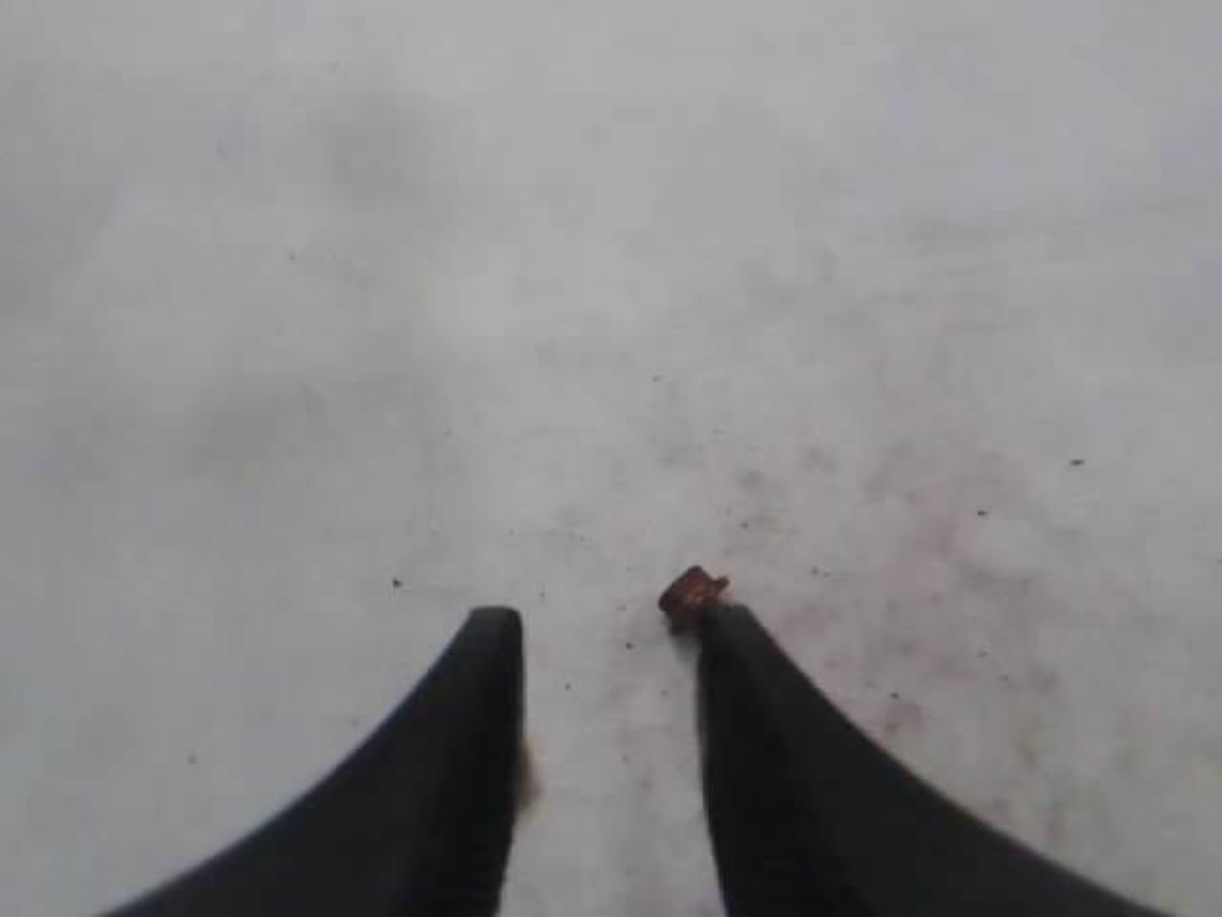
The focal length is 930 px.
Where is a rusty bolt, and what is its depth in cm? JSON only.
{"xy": [694, 591], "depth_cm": 23.6}
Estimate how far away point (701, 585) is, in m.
0.24
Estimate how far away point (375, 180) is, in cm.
30.9
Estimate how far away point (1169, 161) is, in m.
0.30
